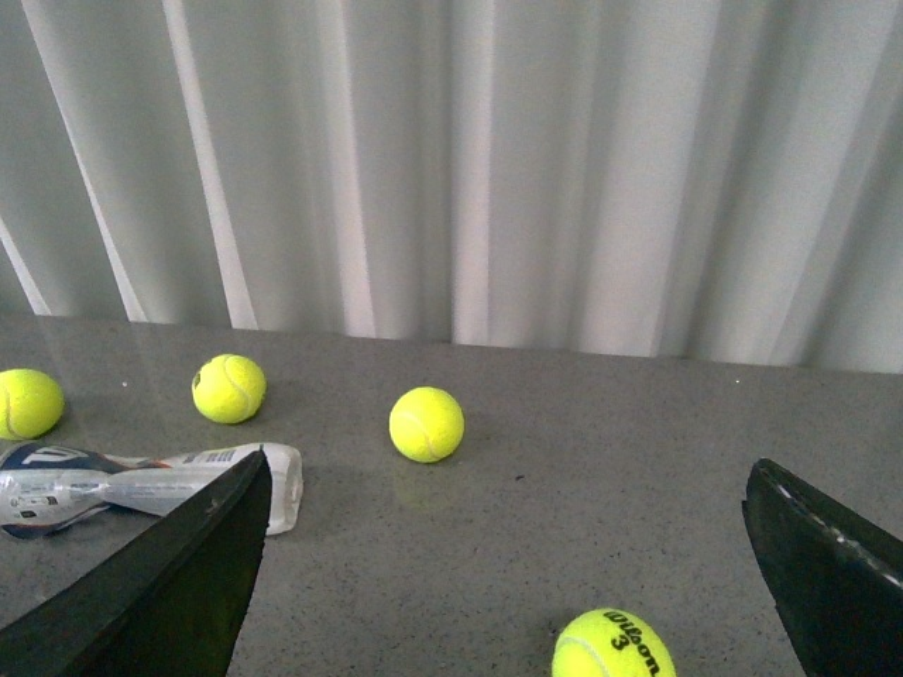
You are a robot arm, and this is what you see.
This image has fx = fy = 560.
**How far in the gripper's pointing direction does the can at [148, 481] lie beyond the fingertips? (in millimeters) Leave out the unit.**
220

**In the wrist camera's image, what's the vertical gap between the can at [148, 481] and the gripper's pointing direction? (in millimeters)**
215 down

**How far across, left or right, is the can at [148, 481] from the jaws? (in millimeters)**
226 to the left

